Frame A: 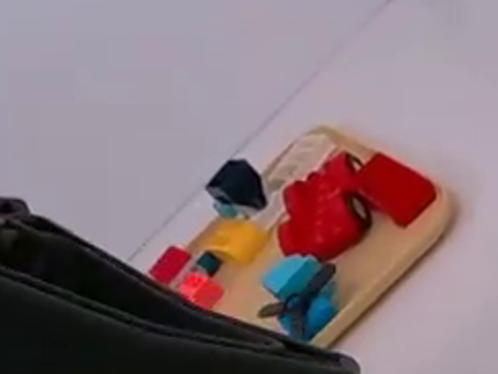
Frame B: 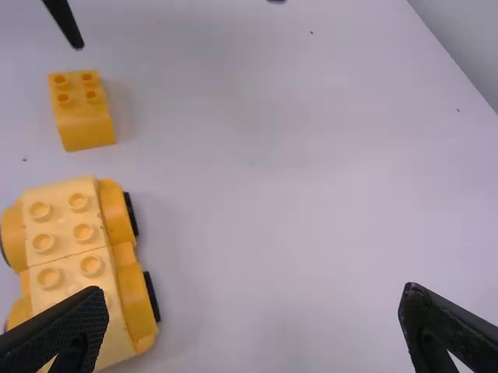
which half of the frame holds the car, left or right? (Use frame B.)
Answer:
left
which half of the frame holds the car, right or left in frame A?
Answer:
right
